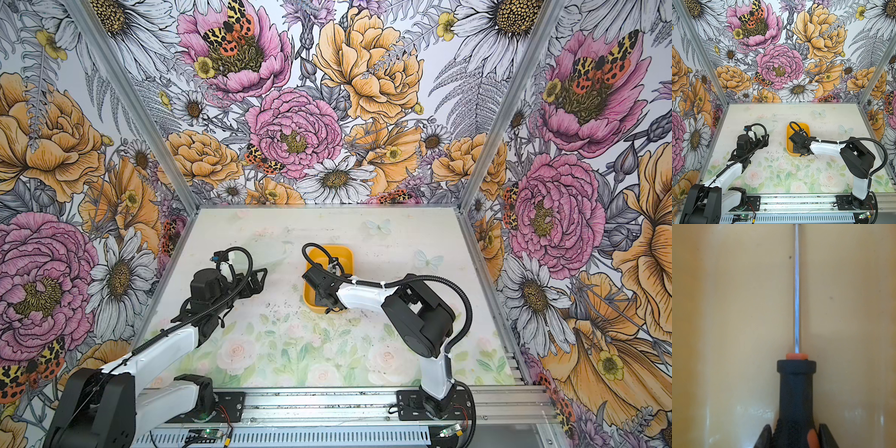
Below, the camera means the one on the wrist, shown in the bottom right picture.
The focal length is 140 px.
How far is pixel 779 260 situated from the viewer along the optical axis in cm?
11.5

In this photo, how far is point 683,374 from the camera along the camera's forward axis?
10.2cm

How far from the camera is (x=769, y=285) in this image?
114 mm

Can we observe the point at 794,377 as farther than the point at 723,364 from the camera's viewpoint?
No

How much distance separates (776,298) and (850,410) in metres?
0.09

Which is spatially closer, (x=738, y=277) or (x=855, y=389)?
(x=855, y=389)

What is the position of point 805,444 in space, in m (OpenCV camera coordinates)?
(0.012, 0.054, 0.072)

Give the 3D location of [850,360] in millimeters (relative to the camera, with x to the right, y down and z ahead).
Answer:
(47, 16, 97)

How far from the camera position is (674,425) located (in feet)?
0.31

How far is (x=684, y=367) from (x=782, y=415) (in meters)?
0.07

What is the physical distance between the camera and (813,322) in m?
0.10

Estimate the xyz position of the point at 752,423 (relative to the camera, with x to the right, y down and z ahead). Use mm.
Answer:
(-23, 60, 104)

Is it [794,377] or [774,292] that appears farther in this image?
[774,292]

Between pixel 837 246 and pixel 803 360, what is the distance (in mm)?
84

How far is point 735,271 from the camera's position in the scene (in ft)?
0.39

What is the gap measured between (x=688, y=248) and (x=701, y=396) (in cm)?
9.9

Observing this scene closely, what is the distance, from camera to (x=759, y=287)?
115mm

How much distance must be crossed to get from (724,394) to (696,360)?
0.100ft

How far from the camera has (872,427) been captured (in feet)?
0.29

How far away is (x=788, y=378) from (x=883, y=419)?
0.235ft

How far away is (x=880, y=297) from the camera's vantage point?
0.10 metres
